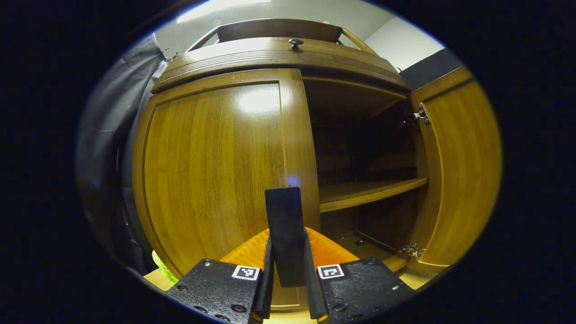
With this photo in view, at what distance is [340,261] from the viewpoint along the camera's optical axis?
7.0cm

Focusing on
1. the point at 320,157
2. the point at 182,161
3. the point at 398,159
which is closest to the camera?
the point at 182,161

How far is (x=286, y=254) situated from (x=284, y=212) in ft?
0.14

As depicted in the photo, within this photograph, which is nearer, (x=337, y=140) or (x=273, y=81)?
(x=273, y=81)

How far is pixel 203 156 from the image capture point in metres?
0.14

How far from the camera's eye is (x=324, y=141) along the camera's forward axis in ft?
1.78

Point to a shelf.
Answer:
(368, 191)

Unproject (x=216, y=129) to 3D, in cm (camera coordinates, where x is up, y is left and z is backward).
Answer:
(4.4, 8.0, -14.3)

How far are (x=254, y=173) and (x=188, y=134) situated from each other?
9.8 centimetres

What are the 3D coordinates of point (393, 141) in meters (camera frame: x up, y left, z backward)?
(0.067, -0.280, -0.305)

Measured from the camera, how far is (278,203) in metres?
0.11

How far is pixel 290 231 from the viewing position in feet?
0.34

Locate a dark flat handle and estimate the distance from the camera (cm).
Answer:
[285,225], 10.4 cm

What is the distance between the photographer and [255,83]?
0.15m

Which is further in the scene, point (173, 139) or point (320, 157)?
point (320, 157)

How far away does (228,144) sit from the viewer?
0.14 m

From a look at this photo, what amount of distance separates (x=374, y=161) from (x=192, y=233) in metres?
0.49

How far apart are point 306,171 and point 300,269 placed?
0.11m

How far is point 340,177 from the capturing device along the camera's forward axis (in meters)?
0.53

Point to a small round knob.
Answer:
(296, 42)
